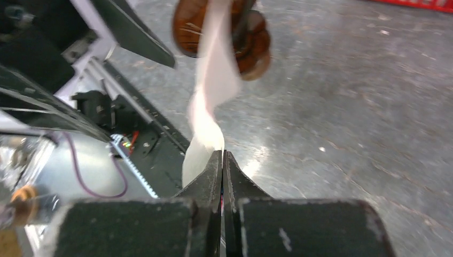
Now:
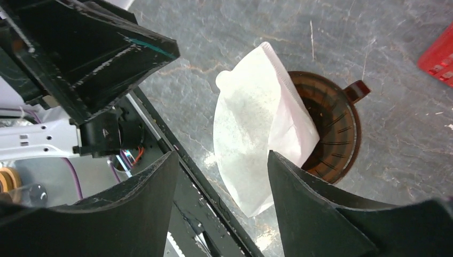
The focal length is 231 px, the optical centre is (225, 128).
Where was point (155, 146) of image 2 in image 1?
[148, 128]
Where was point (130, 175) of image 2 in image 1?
[129, 161]
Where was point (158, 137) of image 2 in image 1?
[150, 121]
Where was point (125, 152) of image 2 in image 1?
[124, 142]
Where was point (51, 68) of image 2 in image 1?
moved
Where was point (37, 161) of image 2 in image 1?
[53, 175]
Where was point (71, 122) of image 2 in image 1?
[71, 100]
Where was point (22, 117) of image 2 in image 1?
[41, 135]
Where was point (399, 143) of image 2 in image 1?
[346, 59]
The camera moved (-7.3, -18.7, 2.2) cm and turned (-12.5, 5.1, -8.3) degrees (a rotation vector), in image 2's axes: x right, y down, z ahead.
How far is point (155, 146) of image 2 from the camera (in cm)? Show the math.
Same point in image 1: (148, 128)
Lens distortion: small
Without the rotation = (148, 128) rotated by (12.5, -5.1, 8.3) degrees = (126, 62)
Shift in y = 62 − 146 = -84 px
Pixels from centre = 62 − 128 = -66 px
Depth = (focal length × move down − pixels from centre × move ahead) / shift = (231 × (-18.7) − (-66) × 2.2) / (-84) = (-4319.7 − (-145.2)) / (-84) = -4174.5 / (-84) = 49.7 cm
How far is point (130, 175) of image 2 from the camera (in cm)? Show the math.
Same point in image 1: (129, 161)
Lens distortion: small
Without the rotation = (129, 161) rotated by (12.5, -5.1, 8.3) degrees = (104, 94)
Shift in y = 94 − 175 = -81 px
Pixels from centre = 94 − 128 = -34 px
Depth = (focal length × move down − pixels from centre × move ahead) / shift = (231 × (-18.7) − (-34) × 2.2) / (-81) = (-4319.7 − (-74.8)) / (-81) = -4244.9 / (-81) = 52.4 cm
